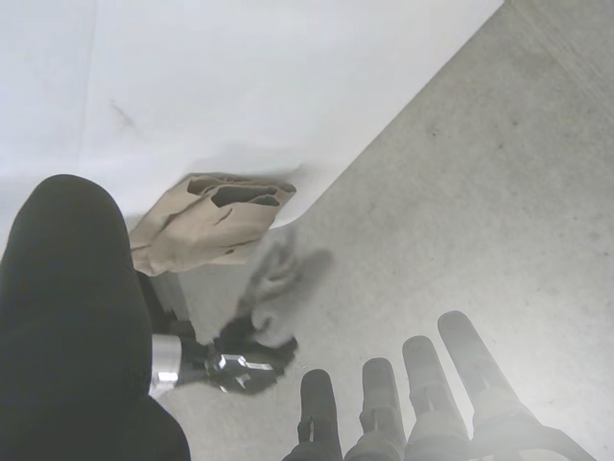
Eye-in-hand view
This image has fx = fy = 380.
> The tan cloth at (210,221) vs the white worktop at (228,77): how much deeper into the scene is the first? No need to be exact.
157 millimetres
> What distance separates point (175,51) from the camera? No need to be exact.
337 millimetres
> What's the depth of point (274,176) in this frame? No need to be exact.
676 millimetres
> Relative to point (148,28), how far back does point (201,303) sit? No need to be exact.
1226 millimetres
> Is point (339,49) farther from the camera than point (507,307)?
no
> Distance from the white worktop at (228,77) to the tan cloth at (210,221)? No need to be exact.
225 millimetres
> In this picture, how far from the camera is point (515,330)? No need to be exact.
642 millimetres
